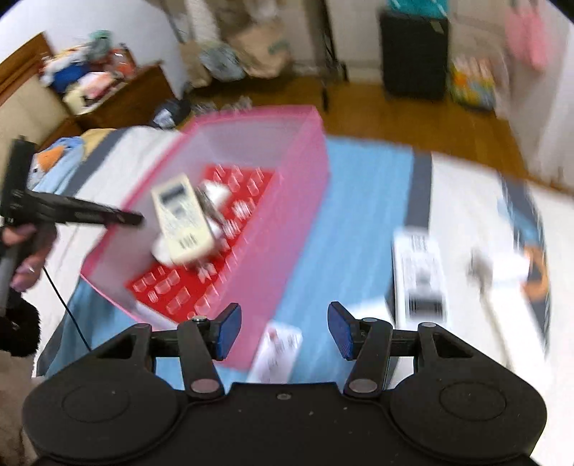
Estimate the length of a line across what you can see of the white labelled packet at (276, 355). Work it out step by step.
Physical size ≈ 4.0 cm
Edges: (257, 349), (295, 362)
Size in the image = sqrt((295 - 257)^2 + (362 - 349)^2) = 40 px
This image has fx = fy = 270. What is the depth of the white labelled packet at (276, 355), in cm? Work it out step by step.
Distance from the camera = focal length * physical size / size in the image = 270 * 4.0 / 40 = 27.0 cm
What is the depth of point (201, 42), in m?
0.94
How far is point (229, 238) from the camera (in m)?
0.34
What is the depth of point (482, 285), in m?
0.23
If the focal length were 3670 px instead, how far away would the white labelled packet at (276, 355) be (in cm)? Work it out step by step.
Distance from the camera = focal length * physical size / size in the image = 3670 * 4.0 / 40 = 367.0 cm
